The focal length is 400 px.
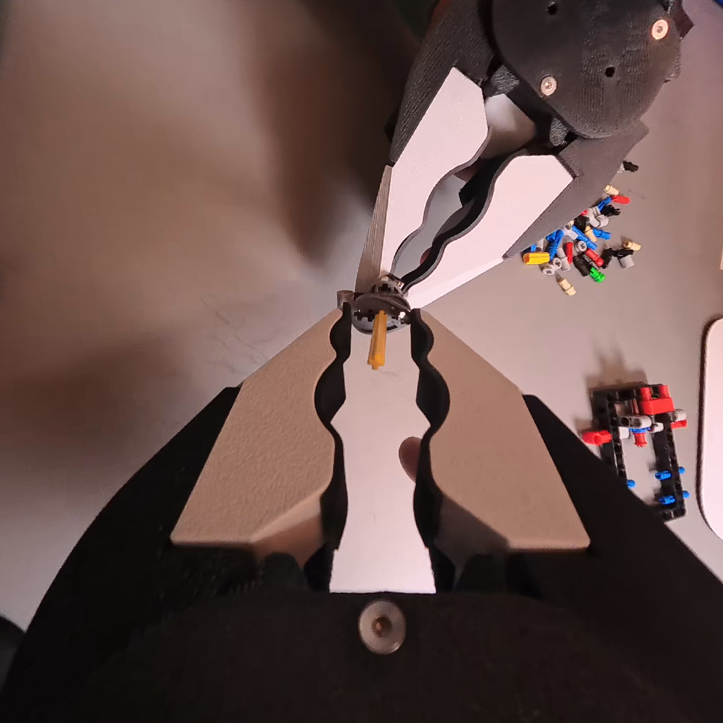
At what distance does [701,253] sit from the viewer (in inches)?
12.01

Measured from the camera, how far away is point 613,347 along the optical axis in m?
0.265

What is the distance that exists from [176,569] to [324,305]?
0.529ft

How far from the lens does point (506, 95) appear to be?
154 millimetres

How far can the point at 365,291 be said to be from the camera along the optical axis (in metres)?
0.168

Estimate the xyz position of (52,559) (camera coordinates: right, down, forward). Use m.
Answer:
(-0.120, 0.077, 0.166)

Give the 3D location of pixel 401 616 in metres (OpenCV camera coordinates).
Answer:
(0.005, 0.033, 0.052)

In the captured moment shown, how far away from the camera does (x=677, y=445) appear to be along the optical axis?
0.885ft

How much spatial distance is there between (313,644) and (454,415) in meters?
0.051

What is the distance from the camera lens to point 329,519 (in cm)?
7.4

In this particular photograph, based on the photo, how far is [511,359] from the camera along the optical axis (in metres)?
0.240

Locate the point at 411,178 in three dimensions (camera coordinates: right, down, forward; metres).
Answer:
(0.020, -0.072, 0.151)

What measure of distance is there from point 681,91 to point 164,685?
0.500 m

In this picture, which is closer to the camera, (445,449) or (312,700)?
(312,700)

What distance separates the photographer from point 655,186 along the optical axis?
29.9cm

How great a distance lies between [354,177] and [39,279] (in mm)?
158

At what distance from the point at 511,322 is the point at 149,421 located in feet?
0.670

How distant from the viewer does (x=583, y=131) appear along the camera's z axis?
0.465 feet

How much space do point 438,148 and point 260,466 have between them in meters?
0.133

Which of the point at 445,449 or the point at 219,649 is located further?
the point at 445,449
